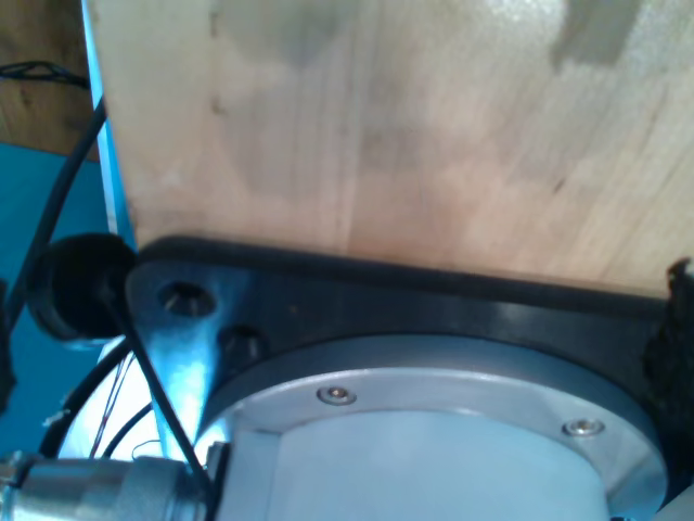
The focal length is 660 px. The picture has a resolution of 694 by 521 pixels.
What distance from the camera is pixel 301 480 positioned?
137 mm

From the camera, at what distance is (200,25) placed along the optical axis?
0.326 ft

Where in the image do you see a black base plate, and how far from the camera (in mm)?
(434,299), 133 mm

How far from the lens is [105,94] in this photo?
110 millimetres

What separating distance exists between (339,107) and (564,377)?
0.234 ft

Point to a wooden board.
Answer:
(380, 129)

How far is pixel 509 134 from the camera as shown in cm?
10.9

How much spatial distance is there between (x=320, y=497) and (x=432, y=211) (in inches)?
2.40

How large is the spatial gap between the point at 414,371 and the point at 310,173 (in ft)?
0.15

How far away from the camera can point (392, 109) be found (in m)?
0.11

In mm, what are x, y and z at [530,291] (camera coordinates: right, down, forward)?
(38, 5, 134)

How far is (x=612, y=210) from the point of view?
0.391 feet

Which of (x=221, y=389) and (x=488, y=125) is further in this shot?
(x=221, y=389)

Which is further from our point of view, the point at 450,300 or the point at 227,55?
the point at 450,300

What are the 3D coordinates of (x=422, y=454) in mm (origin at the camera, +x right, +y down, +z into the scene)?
(16, 38, 133)

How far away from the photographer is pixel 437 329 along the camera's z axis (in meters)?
0.14

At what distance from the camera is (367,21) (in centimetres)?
9.7

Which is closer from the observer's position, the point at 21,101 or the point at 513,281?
the point at 513,281
